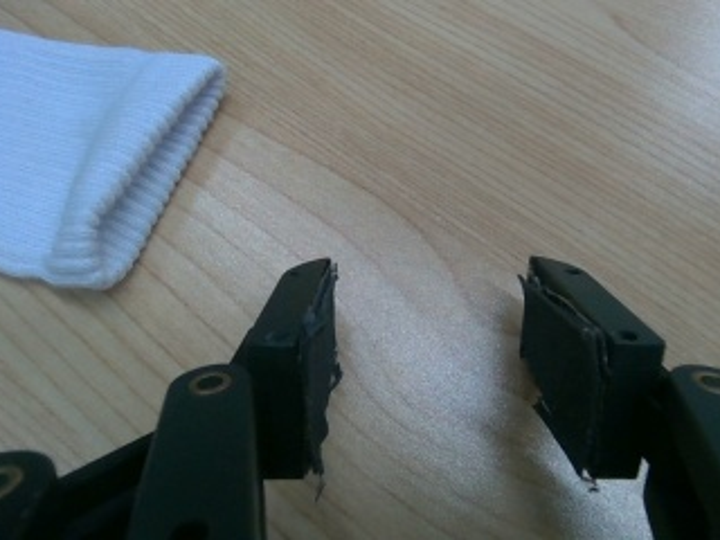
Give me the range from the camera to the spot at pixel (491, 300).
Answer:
From where the picture was taken, the spot at pixel (491, 300) is about 0.114 metres away.
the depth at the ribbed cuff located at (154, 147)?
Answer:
The ribbed cuff located at (154, 147) lies at roughly 0.123 metres from the camera.
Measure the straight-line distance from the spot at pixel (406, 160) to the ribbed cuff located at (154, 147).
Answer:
The real-world distance between the spot at pixel (406, 160) and the ribbed cuff located at (154, 147) is approximately 0.064 metres.
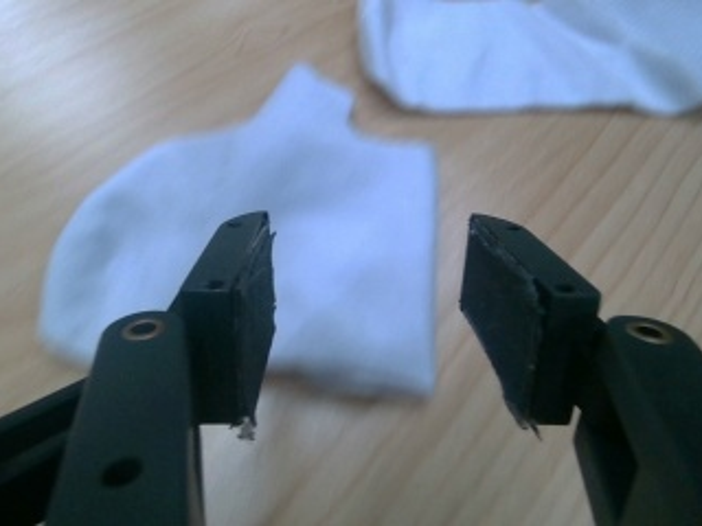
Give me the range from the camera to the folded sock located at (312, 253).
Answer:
From where the picture was taken, the folded sock located at (312, 253) is about 0.154 metres away.
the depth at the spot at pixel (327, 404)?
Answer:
The spot at pixel (327, 404) lies at roughly 0.147 metres from the camera.
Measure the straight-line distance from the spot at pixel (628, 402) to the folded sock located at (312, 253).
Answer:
The real-world distance between the spot at pixel (628, 402) and the folded sock located at (312, 253) is approximately 0.105 metres.
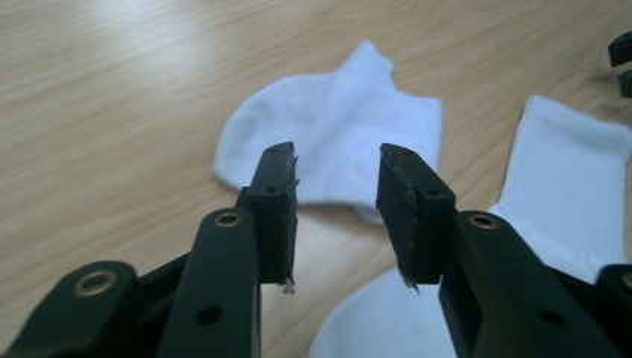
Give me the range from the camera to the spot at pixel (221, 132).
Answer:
From where the picture was taken, the spot at pixel (221, 132) is about 0.199 metres away.
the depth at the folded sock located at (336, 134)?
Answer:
The folded sock located at (336, 134) lies at roughly 0.184 metres from the camera.
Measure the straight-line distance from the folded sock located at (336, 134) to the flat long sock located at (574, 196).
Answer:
The real-world distance between the folded sock located at (336, 134) and the flat long sock located at (574, 196) is approximately 0.147 metres.
